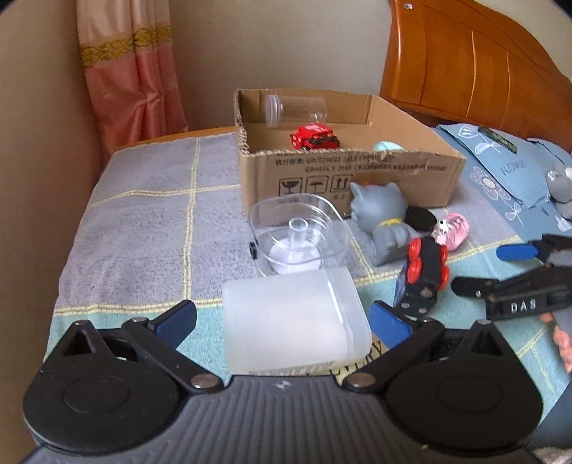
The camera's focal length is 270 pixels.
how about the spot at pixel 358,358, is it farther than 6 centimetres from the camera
yes
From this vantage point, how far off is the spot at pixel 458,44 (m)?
I'd estimate 0.604 metres.
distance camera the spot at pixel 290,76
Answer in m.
0.812 metres.
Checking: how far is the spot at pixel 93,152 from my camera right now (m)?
Roughly 0.545 metres from the viewpoint.
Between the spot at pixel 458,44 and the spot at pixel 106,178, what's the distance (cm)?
Approximately 111.8 centimetres.
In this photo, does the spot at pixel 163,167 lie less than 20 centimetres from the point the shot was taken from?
no
